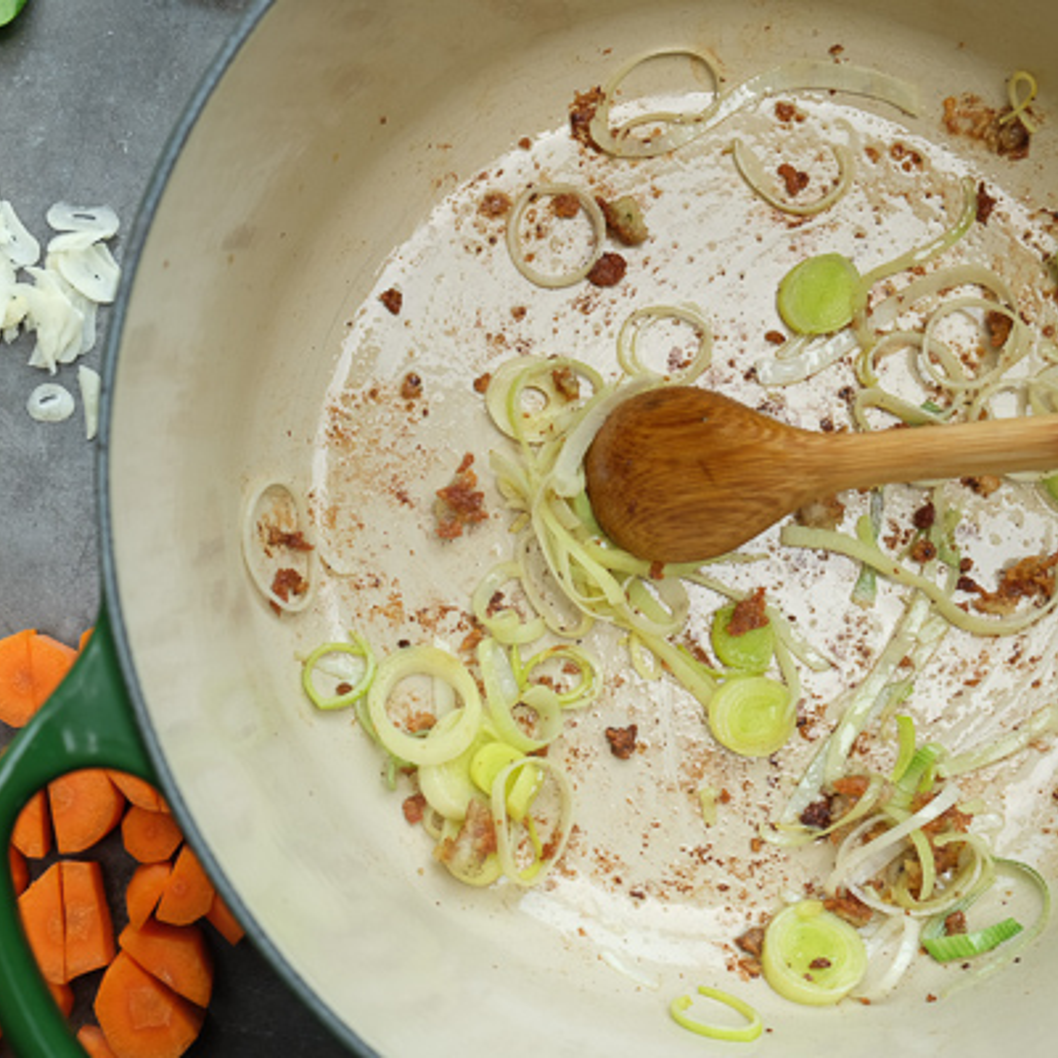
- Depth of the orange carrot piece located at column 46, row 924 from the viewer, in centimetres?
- 38.2 centimetres.
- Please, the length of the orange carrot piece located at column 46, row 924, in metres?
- 0.027 metres.
